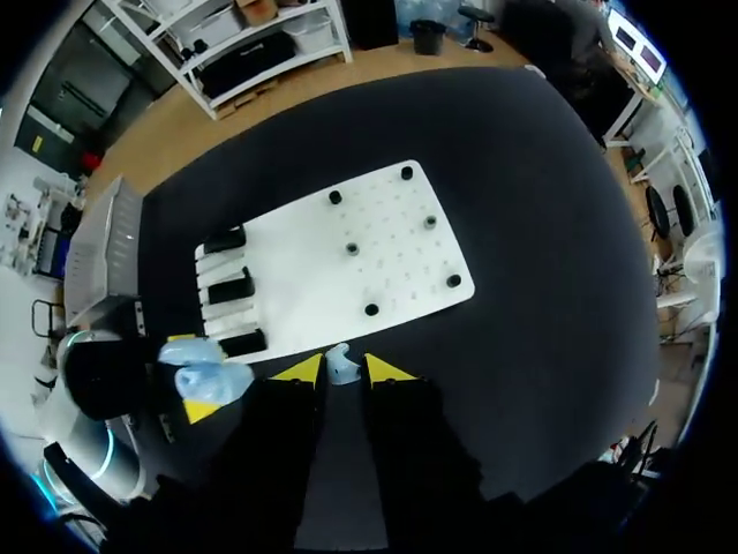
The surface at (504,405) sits 0.186 meters from the camera.
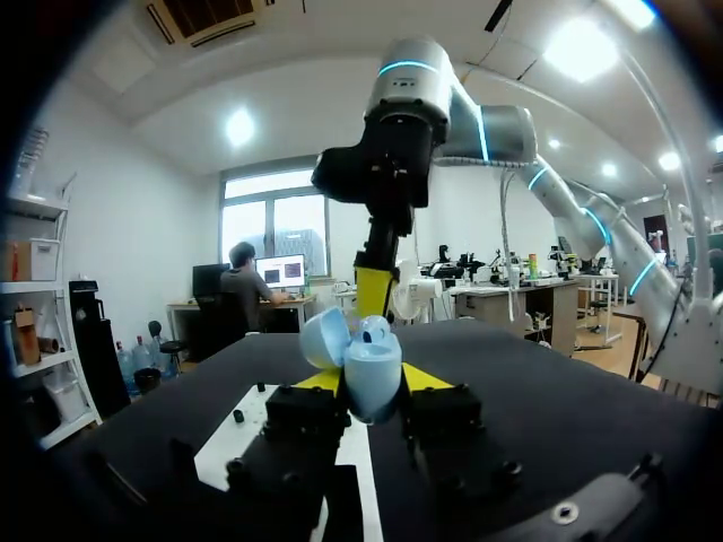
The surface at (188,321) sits 2.066 meters from the camera.
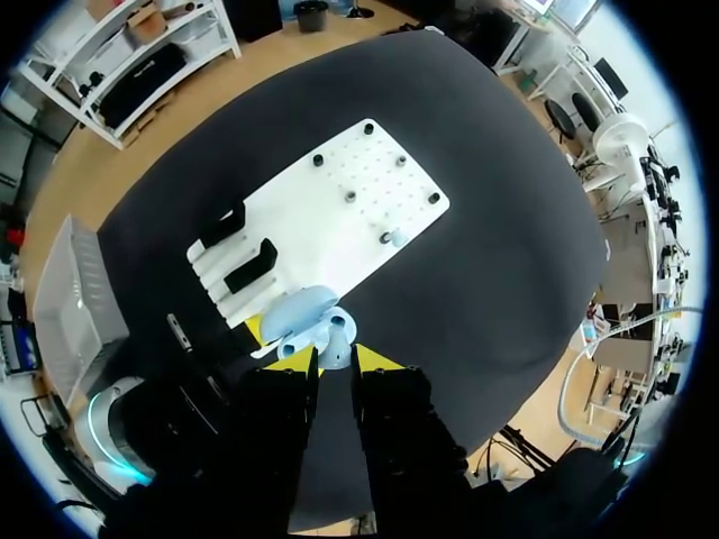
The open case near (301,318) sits 0.126 meters from the camera.
